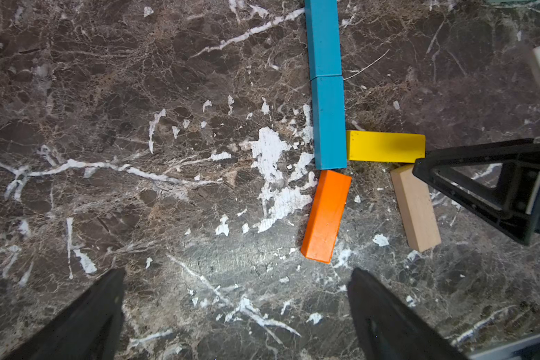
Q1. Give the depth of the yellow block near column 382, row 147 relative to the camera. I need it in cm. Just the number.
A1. 25.1

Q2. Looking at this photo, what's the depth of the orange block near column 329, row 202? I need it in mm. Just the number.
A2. 249

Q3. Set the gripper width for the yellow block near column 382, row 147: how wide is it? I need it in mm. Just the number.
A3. 29

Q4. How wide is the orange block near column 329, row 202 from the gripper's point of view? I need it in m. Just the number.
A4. 0.033

